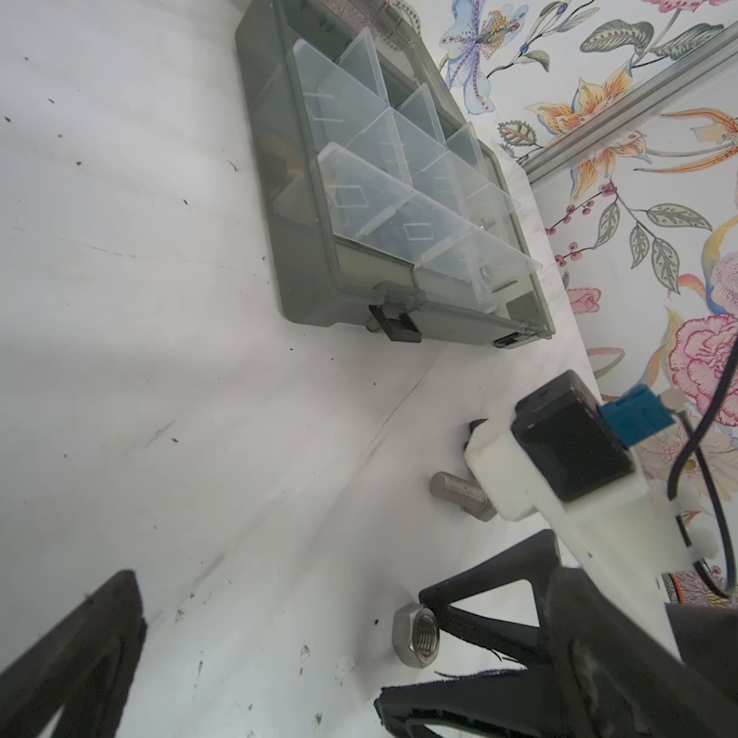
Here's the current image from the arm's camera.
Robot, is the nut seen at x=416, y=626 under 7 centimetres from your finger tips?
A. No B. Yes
A
